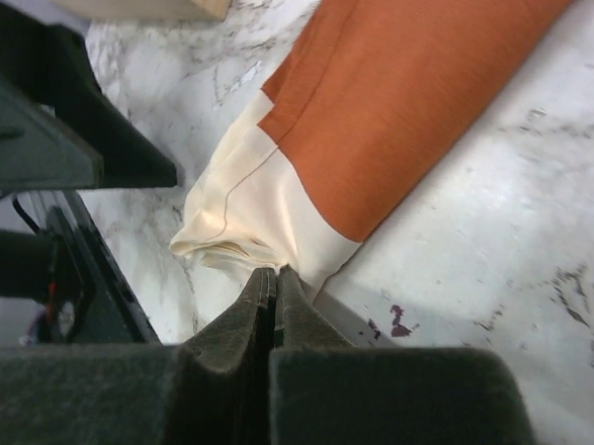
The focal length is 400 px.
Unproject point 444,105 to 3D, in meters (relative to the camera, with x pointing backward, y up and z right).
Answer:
(-0.107, 0.031, 0.040)

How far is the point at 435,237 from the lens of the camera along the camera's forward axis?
0.111 metres

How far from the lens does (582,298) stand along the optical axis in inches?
3.34

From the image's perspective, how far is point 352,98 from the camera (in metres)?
0.127

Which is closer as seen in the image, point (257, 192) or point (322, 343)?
point (322, 343)

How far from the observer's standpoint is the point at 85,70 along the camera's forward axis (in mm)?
232

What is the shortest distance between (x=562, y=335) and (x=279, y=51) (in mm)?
154

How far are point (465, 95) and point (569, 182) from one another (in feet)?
0.109

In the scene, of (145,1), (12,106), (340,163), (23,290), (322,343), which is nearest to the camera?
(322,343)

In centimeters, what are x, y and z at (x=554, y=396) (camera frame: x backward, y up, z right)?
(-8.5, -3.8, 5.6)

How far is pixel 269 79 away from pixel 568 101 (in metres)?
0.109

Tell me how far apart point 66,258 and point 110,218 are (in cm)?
8.8

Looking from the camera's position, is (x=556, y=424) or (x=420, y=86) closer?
(x=556, y=424)

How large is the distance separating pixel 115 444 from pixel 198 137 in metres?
0.203

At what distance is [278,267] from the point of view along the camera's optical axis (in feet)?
0.473

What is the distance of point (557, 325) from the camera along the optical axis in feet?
0.286

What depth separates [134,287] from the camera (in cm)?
24.0

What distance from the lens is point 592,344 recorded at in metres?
0.082

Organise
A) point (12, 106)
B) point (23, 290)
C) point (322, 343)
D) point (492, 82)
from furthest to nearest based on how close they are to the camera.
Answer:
point (23, 290)
point (12, 106)
point (492, 82)
point (322, 343)

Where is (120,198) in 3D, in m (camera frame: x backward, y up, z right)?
(-0.282, 0.017, -0.126)

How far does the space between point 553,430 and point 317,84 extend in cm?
12.2

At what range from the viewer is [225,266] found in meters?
0.170

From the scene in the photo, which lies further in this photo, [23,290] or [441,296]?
[23,290]
